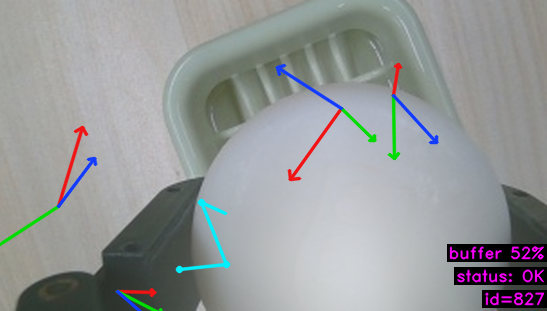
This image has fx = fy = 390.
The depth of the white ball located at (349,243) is 6.6 cm.
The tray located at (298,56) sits 13.0 cm from the camera.
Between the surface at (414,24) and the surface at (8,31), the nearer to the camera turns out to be the surface at (414,24).
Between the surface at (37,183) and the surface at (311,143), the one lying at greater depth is the surface at (37,183).
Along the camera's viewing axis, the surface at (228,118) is 14.0 cm out.
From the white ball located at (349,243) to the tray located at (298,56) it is 7.9 cm.
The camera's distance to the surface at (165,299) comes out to 6.9 cm.
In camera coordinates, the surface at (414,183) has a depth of 6.7 cm.
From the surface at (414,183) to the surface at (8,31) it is 16.8 cm.
